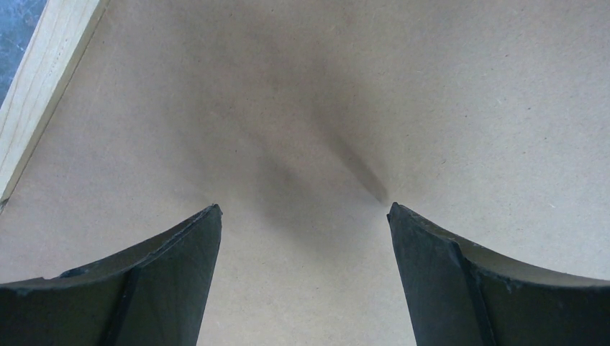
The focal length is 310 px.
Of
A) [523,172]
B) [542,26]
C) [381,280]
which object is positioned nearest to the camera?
[542,26]

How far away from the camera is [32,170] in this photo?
0.502 ft

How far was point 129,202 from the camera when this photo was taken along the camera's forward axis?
0.16 m

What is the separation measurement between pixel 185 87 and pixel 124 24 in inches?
1.29

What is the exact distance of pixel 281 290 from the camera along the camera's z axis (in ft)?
0.61

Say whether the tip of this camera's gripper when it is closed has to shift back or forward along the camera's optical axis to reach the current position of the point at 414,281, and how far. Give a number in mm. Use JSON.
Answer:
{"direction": "back", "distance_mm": 32}

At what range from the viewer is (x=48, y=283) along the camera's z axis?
0.06 meters

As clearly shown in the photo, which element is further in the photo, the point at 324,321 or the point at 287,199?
the point at 324,321

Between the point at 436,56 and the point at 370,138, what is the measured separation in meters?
0.04

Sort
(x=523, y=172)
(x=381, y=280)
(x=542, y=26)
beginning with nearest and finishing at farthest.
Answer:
(x=542, y=26) → (x=523, y=172) → (x=381, y=280)

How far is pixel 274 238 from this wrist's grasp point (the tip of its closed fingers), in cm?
3.1

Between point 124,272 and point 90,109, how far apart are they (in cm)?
10.1

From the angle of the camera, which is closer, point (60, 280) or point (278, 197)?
point (60, 280)

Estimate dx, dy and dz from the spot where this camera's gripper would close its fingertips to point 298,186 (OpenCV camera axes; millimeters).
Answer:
(-4, -12, 6)

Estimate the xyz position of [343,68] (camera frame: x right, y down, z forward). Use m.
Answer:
(0.014, -0.044, 0.131)

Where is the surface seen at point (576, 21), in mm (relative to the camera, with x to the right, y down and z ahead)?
(104, -59, 121)

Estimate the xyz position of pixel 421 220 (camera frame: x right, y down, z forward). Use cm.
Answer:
(4.3, 1.8, 12.1)

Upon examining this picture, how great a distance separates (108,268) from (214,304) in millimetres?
127

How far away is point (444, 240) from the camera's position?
0.10 meters

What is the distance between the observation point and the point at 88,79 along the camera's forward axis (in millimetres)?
135

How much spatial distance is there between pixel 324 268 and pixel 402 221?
0.07 m

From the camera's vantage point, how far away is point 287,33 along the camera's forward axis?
12.6cm

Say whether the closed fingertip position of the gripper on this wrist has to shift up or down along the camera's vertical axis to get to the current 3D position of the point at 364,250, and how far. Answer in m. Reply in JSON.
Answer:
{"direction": "down", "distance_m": 0.023}

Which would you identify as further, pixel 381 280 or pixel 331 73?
pixel 381 280

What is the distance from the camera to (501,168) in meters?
0.15

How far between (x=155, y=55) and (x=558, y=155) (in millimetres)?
186

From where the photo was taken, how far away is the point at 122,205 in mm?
161
